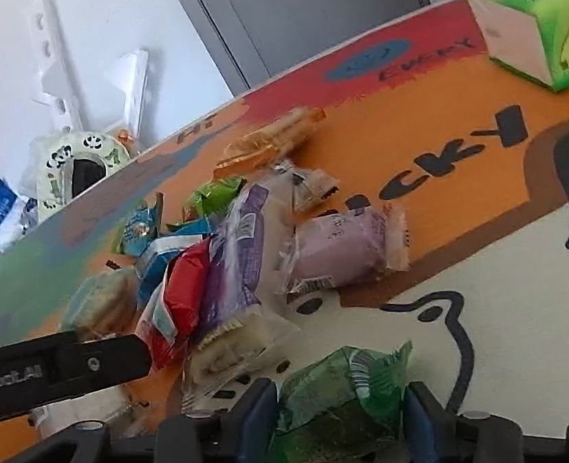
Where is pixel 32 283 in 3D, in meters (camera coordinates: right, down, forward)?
(-0.257, 0.048, 0.478)

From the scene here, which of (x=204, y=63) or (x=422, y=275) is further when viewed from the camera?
(x=204, y=63)

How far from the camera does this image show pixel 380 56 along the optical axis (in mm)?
491

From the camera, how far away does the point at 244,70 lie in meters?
1.95

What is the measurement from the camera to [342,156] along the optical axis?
340 mm

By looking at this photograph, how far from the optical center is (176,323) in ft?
0.69

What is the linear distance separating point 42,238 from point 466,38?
1.718ft

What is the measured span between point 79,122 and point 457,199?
6.193 feet

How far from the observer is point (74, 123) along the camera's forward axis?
6.033 ft

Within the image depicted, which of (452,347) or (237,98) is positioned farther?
(237,98)

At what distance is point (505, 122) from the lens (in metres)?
0.28

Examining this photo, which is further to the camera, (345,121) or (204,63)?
(204,63)

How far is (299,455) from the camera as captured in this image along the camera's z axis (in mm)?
124

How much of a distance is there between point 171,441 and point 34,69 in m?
2.12

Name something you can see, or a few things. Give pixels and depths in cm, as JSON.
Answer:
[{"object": "green snack packet", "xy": [344, 402], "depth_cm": 11.7}]

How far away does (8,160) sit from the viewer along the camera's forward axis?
1.98m

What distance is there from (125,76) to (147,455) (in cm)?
195.7

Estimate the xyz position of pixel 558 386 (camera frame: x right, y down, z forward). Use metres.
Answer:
(0.085, 0.048, 0.139)
